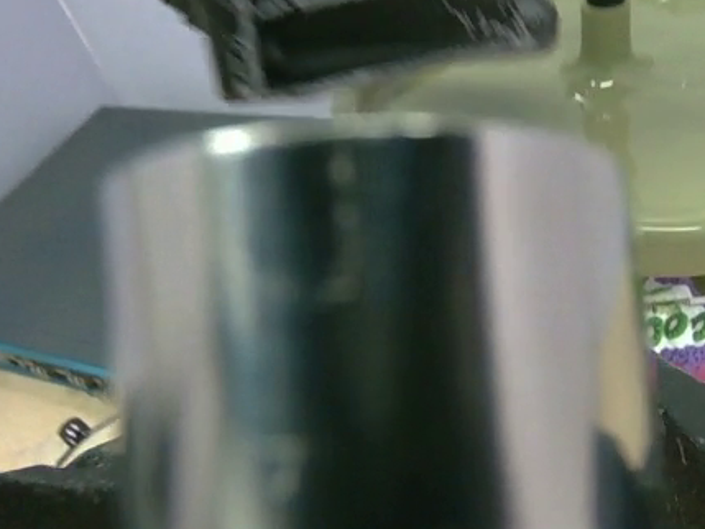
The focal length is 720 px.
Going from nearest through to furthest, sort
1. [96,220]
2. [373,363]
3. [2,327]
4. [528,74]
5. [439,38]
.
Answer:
[373,363] → [439,38] → [528,74] → [2,327] → [96,220]

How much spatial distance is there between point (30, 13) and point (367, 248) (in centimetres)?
79.8

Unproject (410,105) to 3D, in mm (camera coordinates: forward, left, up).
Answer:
(270, -22, 60)

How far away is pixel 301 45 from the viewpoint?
0.177m

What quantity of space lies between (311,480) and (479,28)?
0.451 feet

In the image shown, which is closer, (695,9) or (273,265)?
(273,265)

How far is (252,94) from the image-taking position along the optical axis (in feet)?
0.568

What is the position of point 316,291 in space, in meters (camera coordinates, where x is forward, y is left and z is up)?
(0.076, 0.003, -0.003)

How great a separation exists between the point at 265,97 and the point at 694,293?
194 millimetres

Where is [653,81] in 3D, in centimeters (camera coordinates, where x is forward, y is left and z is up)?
(24.4, -10.9, 6.7)

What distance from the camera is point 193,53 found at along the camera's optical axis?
2.438 ft

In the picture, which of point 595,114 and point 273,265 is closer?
point 273,265

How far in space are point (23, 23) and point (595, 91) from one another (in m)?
0.681

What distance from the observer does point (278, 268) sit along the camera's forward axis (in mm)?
77

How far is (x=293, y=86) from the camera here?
17.9cm

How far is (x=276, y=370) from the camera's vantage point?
0.251 ft

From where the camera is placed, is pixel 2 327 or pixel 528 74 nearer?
pixel 528 74

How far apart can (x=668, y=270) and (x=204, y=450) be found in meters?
0.153

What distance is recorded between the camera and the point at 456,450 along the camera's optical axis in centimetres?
7.5

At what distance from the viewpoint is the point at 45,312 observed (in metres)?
0.585

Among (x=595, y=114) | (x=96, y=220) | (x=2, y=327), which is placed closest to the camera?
(x=595, y=114)

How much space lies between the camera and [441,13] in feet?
0.575
